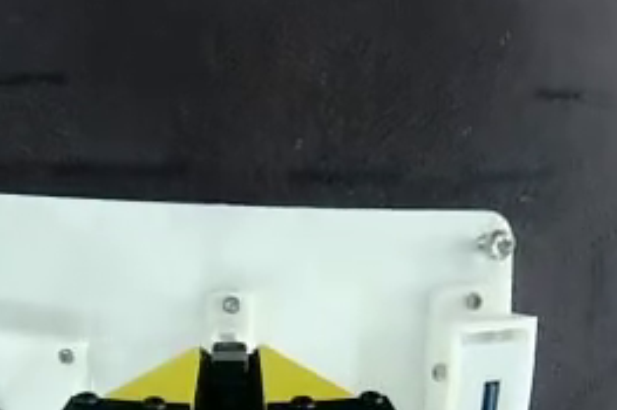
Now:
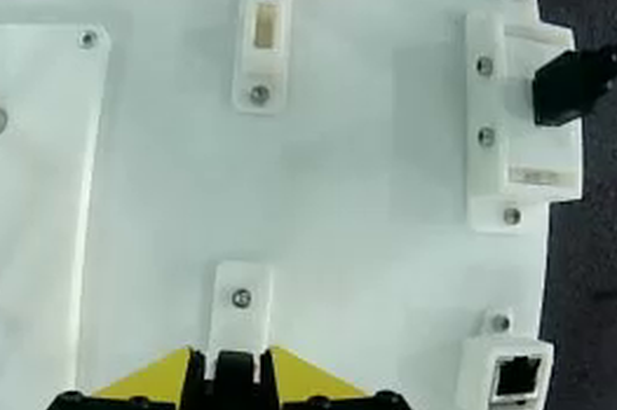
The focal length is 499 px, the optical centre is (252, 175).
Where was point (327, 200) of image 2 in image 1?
out of view
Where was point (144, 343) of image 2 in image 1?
out of view
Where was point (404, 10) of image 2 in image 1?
[369, 297]
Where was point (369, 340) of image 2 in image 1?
out of view
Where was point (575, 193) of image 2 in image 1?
out of view
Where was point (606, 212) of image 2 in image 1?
out of view
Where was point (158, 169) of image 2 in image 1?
out of view
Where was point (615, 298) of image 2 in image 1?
out of view
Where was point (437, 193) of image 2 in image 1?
out of view
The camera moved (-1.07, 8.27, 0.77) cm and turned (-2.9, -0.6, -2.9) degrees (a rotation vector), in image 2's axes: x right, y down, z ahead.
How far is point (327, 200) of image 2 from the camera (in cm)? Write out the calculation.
Same point in image 1: out of view, so can't triangulate
Depth ≈ 13.5 cm
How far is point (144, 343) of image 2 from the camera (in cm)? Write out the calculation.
Same point in image 1: out of view, so can't triangulate
Depth ≈ 13.0 cm
